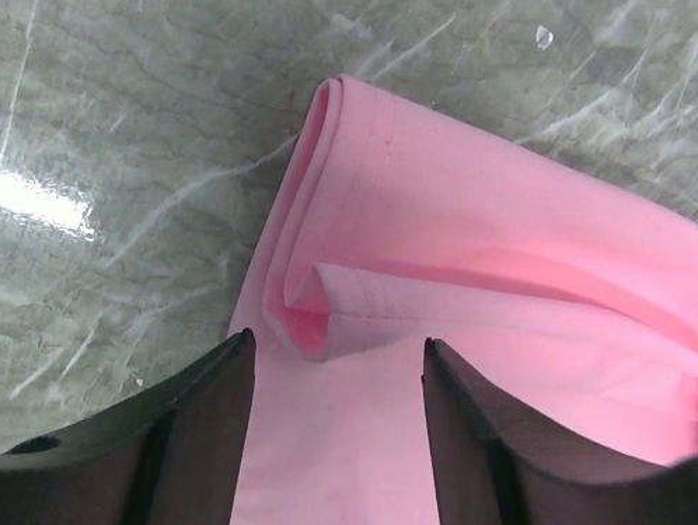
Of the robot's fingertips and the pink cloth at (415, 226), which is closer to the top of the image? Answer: The pink cloth at (415, 226).
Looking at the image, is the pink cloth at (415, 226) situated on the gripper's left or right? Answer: Right.
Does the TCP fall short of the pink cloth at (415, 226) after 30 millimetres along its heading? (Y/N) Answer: Y.
